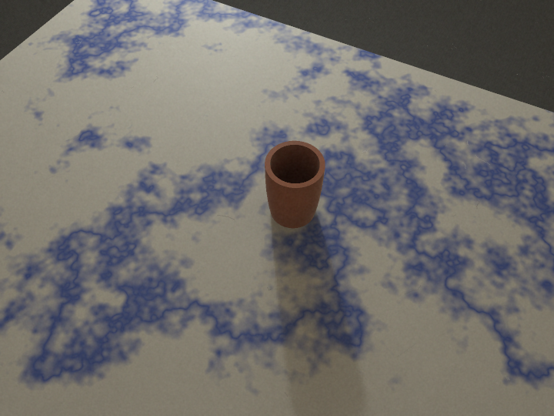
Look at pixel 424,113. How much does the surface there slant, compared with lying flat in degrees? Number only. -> 0
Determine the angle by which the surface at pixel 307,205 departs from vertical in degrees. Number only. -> 3
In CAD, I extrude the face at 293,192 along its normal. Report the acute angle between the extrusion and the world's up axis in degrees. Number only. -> 90
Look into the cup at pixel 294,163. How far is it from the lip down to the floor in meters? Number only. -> 0.055
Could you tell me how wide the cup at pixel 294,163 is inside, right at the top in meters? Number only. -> 0.037
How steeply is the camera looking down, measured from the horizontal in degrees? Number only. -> 56
